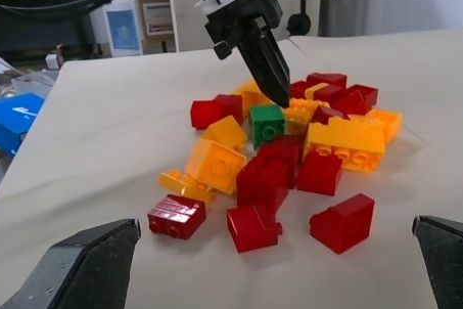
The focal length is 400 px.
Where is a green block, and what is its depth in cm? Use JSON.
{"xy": [267, 119], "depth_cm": 37.1}
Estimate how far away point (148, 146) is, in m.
0.40
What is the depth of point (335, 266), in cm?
25.5
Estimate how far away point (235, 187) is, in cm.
30.8
